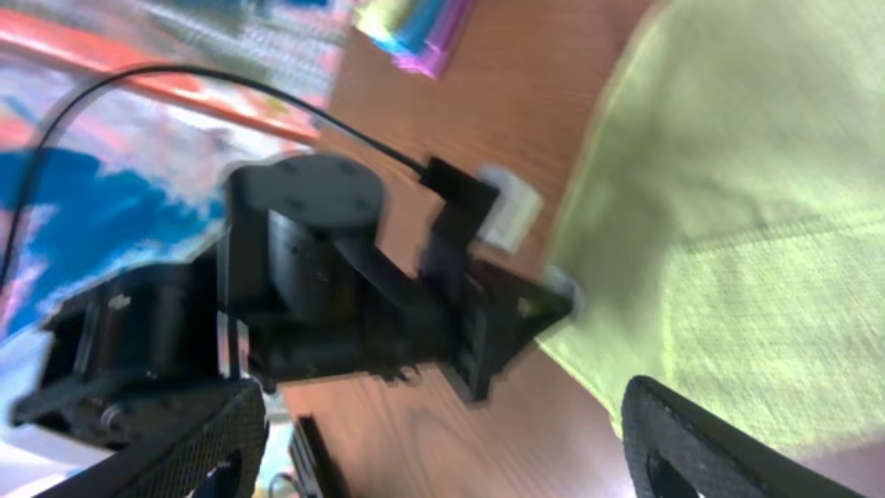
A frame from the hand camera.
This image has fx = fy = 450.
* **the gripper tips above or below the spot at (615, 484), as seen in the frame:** above
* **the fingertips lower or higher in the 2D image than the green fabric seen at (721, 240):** lower
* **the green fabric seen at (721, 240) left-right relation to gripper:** right
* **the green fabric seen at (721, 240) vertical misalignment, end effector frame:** down by 3cm
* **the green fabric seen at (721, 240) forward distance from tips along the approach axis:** 15cm
